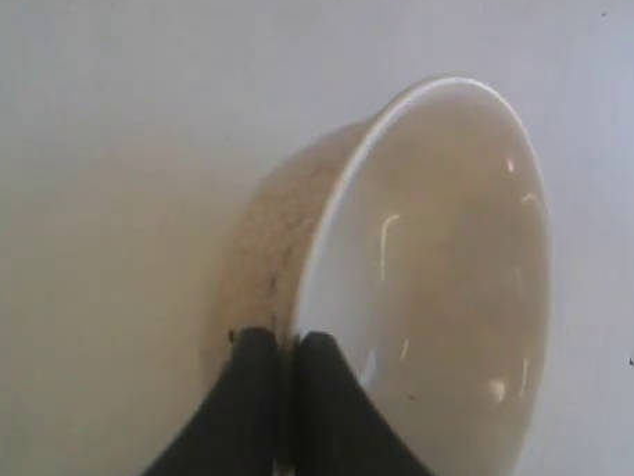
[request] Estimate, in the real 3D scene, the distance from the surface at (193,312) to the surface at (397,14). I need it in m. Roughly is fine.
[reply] 0.11 m
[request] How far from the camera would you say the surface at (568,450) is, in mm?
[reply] 255 mm
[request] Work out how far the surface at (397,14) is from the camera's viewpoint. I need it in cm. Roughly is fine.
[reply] 22 cm
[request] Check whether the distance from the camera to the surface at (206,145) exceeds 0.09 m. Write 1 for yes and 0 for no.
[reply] 1
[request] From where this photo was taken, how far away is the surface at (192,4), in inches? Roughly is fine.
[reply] 8 in
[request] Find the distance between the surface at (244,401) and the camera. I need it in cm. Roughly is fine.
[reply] 9 cm
